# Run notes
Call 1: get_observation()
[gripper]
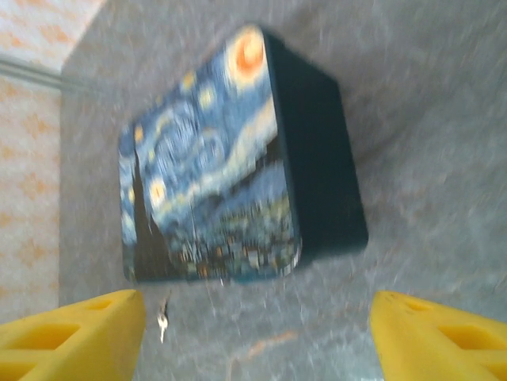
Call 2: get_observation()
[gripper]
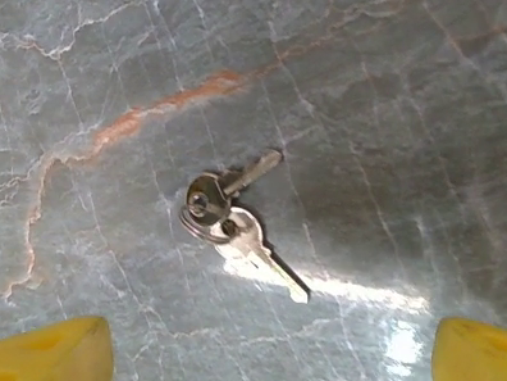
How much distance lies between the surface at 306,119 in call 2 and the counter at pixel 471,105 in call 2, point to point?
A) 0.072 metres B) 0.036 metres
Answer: B
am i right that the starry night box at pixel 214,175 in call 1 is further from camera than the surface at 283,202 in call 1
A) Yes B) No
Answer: A
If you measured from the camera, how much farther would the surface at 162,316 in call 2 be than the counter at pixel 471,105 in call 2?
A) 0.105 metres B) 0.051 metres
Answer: B
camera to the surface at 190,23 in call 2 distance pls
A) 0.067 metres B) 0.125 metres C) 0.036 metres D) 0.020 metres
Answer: B
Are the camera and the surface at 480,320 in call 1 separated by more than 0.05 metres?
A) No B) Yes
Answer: B
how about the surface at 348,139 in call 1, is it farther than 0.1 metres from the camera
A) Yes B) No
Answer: A
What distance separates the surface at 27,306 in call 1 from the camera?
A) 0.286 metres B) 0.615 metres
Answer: B
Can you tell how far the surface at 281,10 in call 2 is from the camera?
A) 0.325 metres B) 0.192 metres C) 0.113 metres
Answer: C
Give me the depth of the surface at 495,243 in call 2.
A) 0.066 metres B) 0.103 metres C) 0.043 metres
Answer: B
